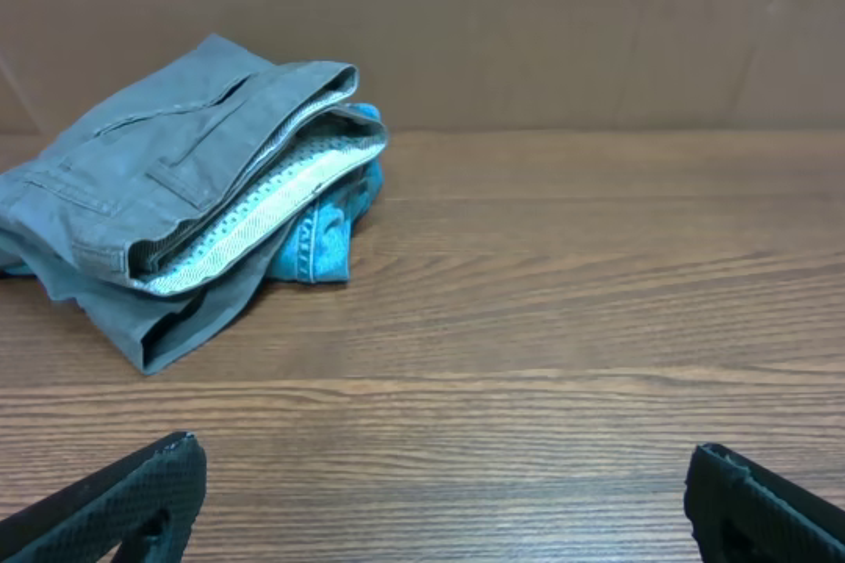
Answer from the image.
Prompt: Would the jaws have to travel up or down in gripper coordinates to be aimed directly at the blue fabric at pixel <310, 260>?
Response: In the gripper's frame, pointing straight at the blue fabric at pixel <310, 260> requires the gripper to move down.

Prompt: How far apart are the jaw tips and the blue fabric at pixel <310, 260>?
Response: Around 0.287 metres to the blue fabric at pixel <310, 260>.

